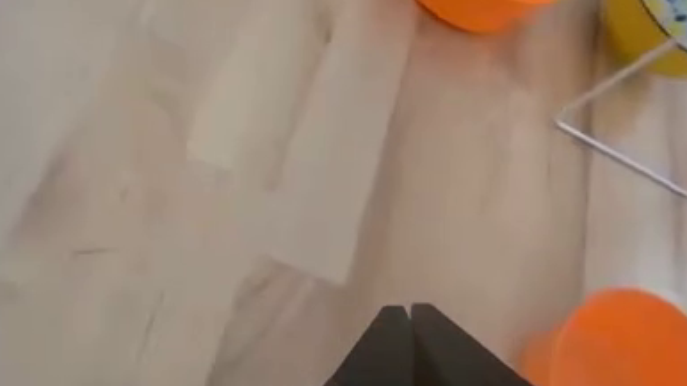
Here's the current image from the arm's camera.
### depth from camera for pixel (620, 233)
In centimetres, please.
From where the picture was taken, pixel (620, 233) is about 35.5 cm away.

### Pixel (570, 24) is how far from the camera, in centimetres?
The camera sees pixel (570, 24) at a depth of 42.1 cm.

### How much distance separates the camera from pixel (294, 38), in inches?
The camera sees pixel (294, 38) at a depth of 12.5 in.

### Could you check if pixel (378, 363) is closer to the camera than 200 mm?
yes

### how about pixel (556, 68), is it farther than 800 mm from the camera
no

